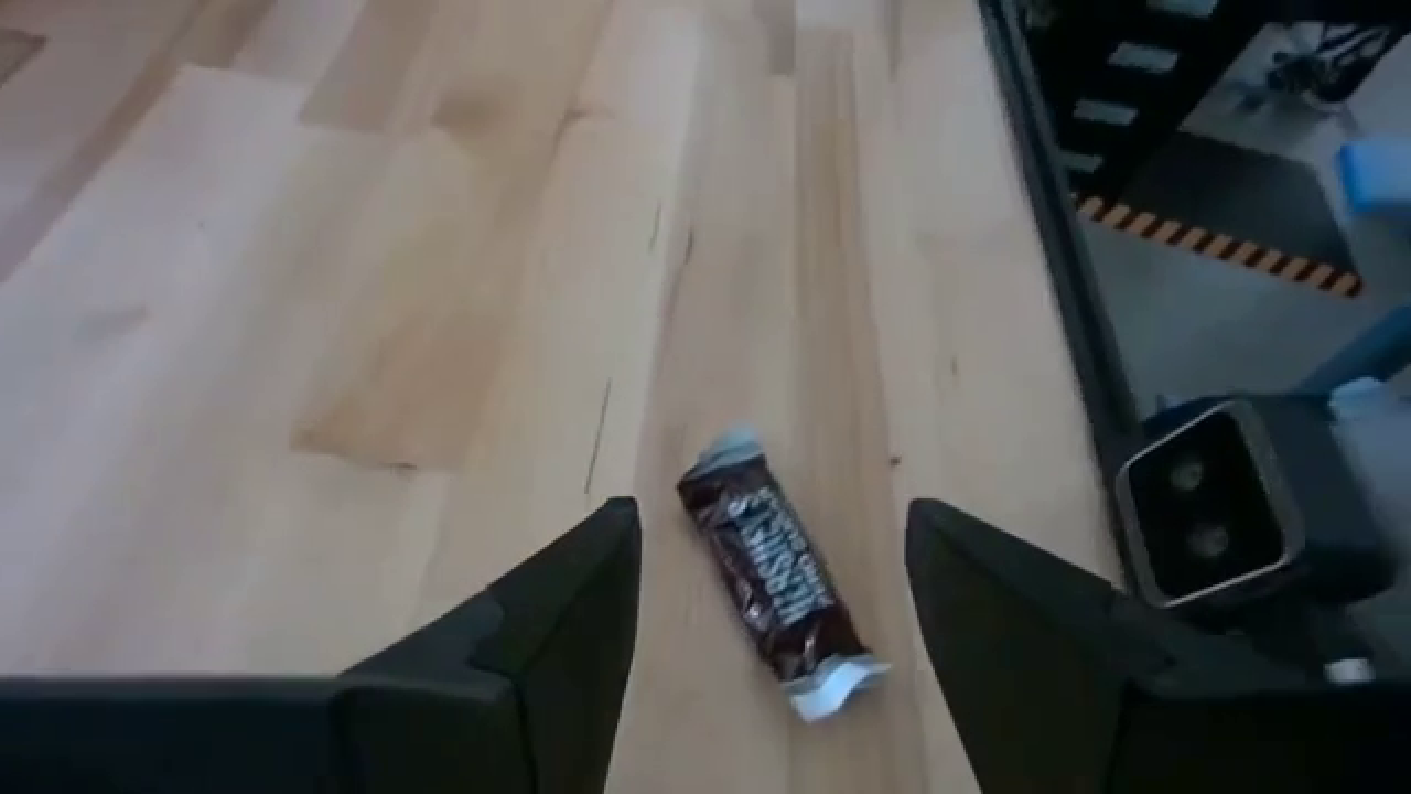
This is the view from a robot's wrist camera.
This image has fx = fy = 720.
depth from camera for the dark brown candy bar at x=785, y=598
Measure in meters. 0.171 m.
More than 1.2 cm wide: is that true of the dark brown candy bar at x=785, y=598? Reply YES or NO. YES.
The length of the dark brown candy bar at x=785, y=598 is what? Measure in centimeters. 7.0 cm.
